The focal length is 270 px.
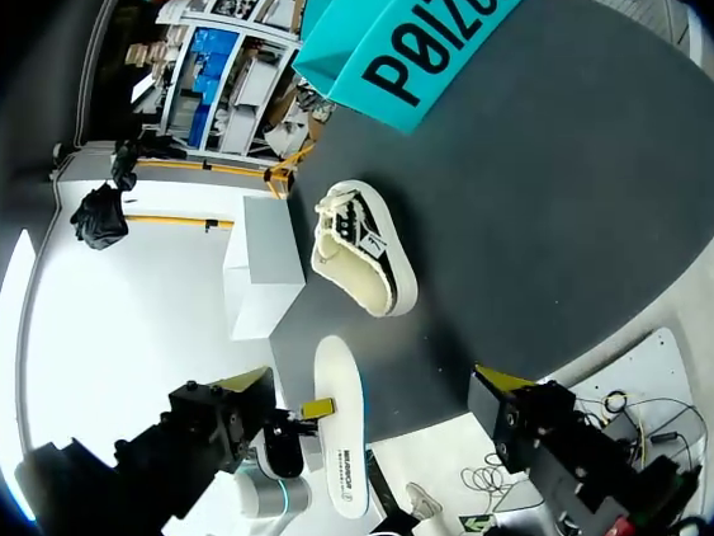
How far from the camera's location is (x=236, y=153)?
2159mm

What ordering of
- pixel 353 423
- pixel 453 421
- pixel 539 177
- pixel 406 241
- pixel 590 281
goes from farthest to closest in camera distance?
pixel 453 421, pixel 406 241, pixel 353 423, pixel 539 177, pixel 590 281

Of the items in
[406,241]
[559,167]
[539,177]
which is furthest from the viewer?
[406,241]

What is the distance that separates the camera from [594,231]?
18.2cm

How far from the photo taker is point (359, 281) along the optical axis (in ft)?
1.303

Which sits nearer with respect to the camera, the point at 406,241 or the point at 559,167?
the point at 559,167

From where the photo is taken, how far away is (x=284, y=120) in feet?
6.930

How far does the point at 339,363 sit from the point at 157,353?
1553 mm

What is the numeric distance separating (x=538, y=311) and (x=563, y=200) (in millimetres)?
122

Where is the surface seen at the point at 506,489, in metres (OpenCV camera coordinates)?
(0.687, 1.045, 0.777)

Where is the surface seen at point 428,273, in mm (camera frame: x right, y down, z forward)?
(97, 7, 356)

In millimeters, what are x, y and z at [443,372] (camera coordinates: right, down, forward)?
(114, 140, 326)

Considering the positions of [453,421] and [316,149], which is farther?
[453,421]

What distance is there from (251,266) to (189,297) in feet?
4.461

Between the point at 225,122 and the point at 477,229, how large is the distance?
2.327m

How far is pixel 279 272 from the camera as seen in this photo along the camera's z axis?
2.065 feet

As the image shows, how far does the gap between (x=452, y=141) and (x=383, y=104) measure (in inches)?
4.29

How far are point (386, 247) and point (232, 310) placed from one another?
725mm

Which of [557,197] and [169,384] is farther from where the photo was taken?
[169,384]

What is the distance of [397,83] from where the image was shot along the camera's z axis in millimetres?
300

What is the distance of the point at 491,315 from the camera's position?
0.277 meters

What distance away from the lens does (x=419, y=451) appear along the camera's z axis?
4.048ft

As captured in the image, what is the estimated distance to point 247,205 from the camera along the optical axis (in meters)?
0.687
